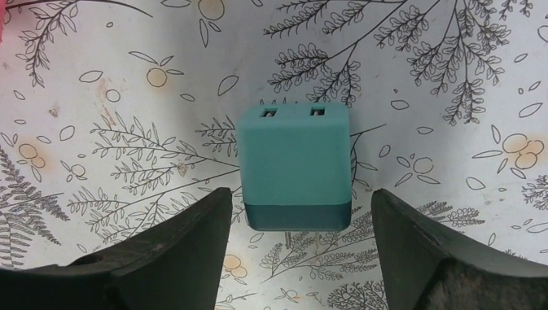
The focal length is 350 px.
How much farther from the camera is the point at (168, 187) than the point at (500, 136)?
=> Approx. 3.6 cm
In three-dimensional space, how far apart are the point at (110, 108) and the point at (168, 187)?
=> Approx. 4.3 cm
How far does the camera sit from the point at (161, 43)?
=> Approx. 14.1 cm
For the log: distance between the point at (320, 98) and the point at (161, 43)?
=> Approx. 6.6 cm
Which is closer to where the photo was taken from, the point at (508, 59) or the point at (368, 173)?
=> The point at (508, 59)
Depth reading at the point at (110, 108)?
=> Approx. 15.7 cm
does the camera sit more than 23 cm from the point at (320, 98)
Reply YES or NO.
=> NO
